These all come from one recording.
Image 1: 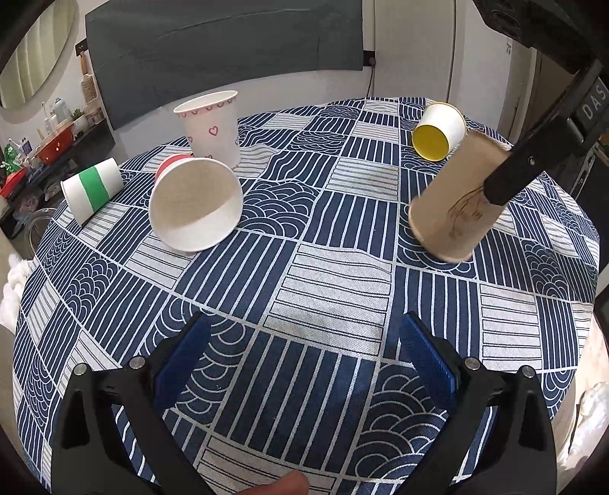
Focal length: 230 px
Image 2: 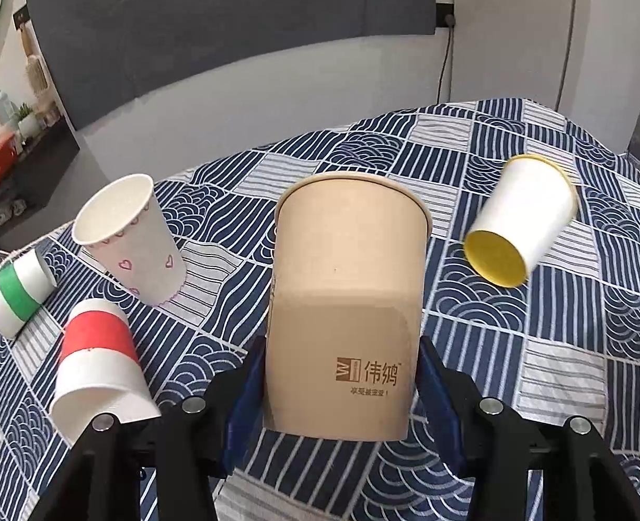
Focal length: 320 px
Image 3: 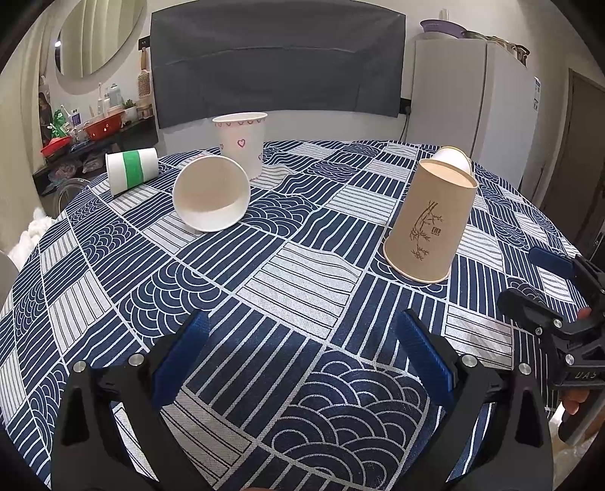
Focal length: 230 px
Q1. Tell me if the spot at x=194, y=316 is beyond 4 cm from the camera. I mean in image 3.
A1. Yep

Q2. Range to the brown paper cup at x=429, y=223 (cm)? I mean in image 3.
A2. 15 cm

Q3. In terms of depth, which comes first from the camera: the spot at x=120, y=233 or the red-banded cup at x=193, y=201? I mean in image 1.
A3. The red-banded cup at x=193, y=201

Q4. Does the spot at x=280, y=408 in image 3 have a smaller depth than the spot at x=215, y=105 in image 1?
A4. Yep

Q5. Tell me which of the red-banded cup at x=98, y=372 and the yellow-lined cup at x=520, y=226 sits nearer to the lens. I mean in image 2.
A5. The red-banded cup

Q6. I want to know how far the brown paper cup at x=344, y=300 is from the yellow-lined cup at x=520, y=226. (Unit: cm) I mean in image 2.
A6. 15 cm

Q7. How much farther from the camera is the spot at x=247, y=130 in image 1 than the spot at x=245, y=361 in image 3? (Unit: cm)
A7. 22 cm

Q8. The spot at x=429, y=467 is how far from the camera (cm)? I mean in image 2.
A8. 15 cm

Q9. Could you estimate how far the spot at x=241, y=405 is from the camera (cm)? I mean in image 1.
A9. 11 cm

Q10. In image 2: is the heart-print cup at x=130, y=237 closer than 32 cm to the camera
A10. Yep

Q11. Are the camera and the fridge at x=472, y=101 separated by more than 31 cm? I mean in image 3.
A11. Yep

